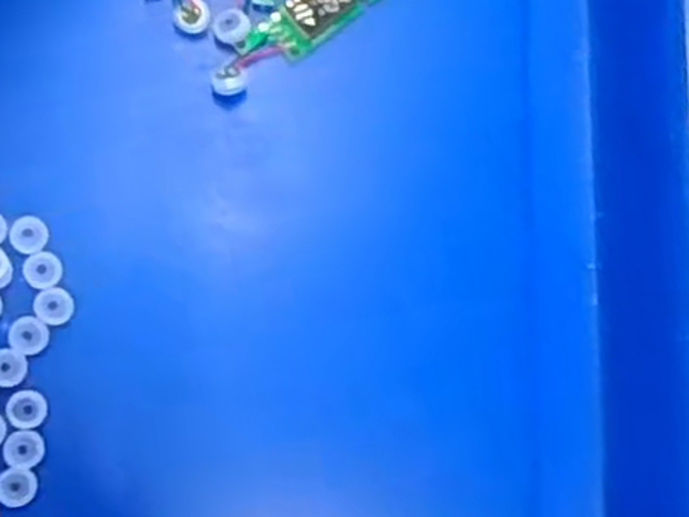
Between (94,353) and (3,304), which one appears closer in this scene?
(3,304)

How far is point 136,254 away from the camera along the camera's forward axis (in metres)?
0.27

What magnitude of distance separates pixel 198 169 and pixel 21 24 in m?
0.06

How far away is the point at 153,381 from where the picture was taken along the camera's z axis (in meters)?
0.27

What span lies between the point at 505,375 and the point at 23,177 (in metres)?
0.13

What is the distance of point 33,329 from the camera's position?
0.21 m

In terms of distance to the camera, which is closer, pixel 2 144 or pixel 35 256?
pixel 35 256

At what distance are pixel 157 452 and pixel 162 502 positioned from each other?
0.51 inches

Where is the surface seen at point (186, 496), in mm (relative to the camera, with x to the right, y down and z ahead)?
(-39, 59, 257)

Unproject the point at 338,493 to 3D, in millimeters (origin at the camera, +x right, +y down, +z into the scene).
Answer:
(-2, 57, 256)

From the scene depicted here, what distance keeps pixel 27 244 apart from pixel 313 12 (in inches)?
3.20

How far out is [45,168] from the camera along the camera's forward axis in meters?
0.27

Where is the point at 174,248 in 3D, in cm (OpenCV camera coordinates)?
(-4.6, -0.3, 27.6)

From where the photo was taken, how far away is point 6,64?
26.3 cm

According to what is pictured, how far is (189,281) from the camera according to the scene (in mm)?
275

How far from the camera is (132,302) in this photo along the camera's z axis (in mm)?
272

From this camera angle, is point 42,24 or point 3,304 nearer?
point 3,304

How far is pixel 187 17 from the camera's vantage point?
9.03 inches

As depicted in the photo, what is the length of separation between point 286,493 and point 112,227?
3.25 inches

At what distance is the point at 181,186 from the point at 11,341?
0.257 feet

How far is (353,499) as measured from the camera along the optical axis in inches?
10.04
